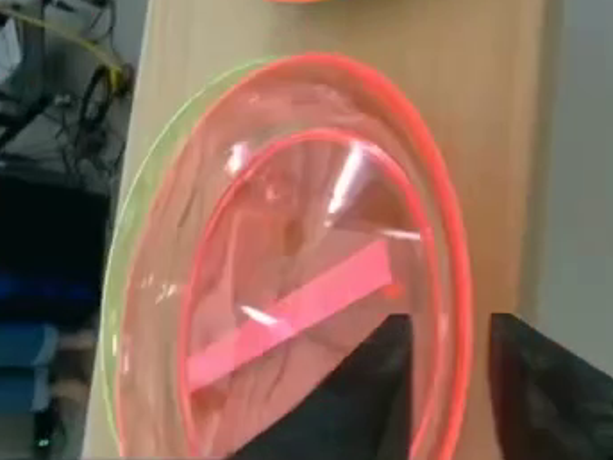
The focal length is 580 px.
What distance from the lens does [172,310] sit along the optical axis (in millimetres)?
230

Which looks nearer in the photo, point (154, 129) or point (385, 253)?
point (385, 253)

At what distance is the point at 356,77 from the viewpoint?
17.1 cm

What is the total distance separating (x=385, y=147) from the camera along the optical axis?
0.163m

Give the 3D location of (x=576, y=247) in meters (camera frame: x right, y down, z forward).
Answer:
(0.134, 0.009, 0.269)

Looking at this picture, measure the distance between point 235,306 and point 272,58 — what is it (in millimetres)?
86

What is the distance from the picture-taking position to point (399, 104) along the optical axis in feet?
0.522

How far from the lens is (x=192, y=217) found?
0.754 ft

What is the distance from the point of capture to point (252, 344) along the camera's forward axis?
0.200 m

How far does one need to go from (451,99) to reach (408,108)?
0.50 inches

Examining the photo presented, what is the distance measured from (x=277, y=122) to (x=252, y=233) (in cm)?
3.9

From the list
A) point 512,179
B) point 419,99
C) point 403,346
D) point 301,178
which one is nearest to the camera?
point 403,346

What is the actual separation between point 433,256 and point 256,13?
13.0cm

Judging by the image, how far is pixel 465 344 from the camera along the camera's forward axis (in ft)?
0.464

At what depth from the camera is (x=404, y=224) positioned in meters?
0.156

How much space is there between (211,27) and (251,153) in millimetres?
72

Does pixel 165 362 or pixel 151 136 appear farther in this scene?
pixel 151 136

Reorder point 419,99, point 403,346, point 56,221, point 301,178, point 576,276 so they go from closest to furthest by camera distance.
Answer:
point 403,346 < point 419,99 < point 301,178 < point 576,276 < point 56,221

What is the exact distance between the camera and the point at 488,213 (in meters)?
0.146

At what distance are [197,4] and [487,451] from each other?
21.5cm

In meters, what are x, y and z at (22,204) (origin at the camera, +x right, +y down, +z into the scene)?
(-0.852, -0.075, 1.943)

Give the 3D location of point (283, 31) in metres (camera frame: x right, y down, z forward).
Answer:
(-0.007, -0.071, 0.214)

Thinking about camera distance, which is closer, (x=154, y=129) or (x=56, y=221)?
(x=154, y=129)
